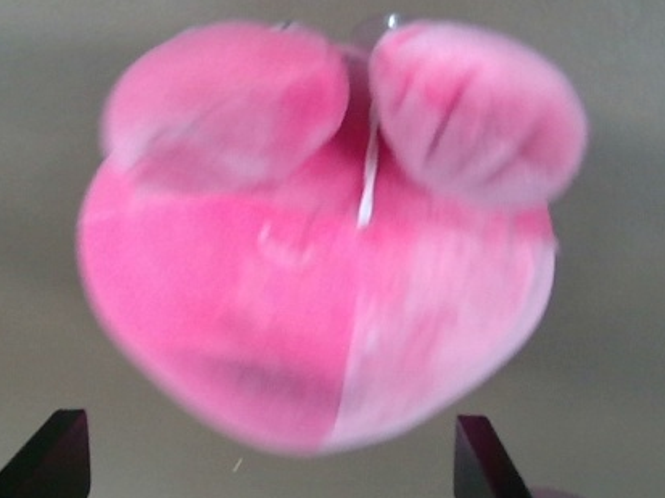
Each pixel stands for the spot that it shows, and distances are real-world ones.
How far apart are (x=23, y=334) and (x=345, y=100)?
267 millimetres

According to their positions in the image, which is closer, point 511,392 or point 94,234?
point 94,234

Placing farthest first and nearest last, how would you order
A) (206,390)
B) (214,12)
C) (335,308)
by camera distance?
(214,12) → (206,390) → (335,308)

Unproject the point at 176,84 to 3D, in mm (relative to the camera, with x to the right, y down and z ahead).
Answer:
(-33, -34, 127)

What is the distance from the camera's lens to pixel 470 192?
5.75 inches

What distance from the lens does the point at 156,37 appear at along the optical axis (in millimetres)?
287

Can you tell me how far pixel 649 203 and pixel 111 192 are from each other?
0.263 meters

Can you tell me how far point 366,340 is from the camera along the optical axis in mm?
183

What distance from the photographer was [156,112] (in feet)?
0.420

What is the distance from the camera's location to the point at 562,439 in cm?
36.8

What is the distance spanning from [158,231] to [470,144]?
0.107m

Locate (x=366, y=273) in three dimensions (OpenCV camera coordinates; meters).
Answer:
(0.009, 0.006, 0.174)

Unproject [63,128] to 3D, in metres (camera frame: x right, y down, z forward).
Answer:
(-0.133, -0.060, 0.300)

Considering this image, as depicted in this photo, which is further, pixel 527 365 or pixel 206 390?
pixel 527 365

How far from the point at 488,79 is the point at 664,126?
22.6 centimetres

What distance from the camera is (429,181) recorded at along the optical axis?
0.488 ft

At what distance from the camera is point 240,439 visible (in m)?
0.361

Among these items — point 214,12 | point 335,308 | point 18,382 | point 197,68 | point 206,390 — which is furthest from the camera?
point 18,382

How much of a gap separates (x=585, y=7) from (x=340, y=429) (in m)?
0.225

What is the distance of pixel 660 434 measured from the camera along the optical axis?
369 millimetres

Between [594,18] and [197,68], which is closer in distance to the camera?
[197,68]

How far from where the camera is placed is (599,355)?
35.1 centimetres

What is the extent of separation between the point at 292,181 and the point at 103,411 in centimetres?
24.5
